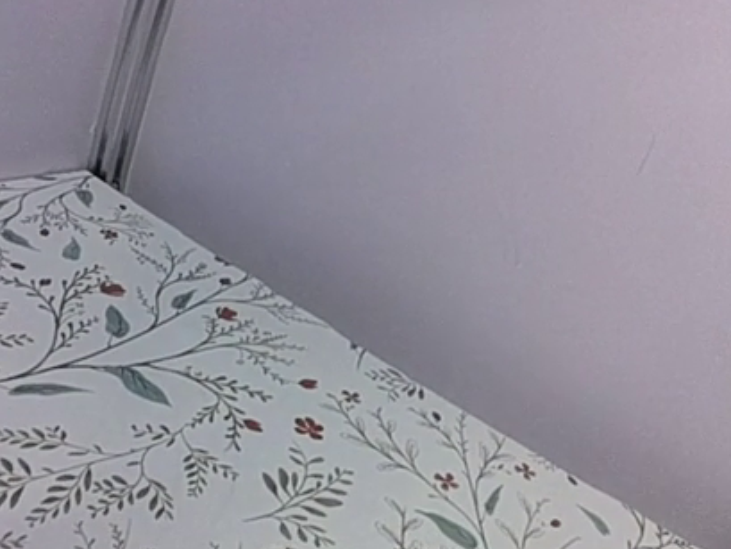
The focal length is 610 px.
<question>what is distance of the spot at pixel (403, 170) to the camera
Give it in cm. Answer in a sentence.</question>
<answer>The distance from the camera to the spot at pixel (403, 170) is 43.5 centimetres.</answer>
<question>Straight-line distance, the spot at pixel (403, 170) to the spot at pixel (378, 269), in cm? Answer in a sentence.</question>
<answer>Between the spot at pixel (403, 170) and the spot at pixel (378, 269), the distance is 7.7 centimetres.</answer>
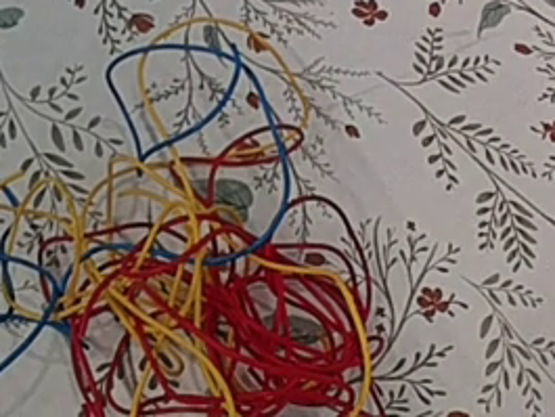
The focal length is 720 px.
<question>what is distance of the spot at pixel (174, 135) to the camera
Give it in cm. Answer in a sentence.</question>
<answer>The distance from the camera to the spot at pixel (174, 135) is 28.7 centimetres.</answer>
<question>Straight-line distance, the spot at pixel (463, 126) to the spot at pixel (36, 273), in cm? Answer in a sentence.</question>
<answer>Between the spot at pixel (463, 126) and the spot at pixel (36, 273), the distance is 19.6 centimetres.</answer>
